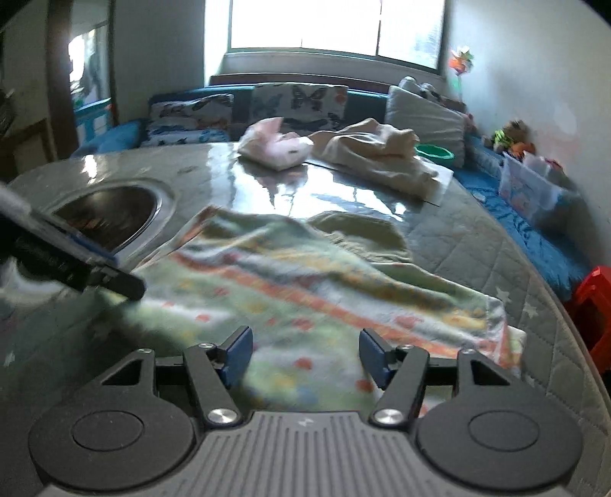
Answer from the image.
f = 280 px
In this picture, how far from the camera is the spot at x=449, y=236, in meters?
0.313 m
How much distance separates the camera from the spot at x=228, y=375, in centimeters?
9.2 cm
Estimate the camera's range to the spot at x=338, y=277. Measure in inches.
8.1 in
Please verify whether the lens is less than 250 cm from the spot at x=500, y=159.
Yes
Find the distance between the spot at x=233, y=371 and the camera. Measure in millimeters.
99 mm
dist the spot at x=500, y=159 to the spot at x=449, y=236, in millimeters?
1495 mm
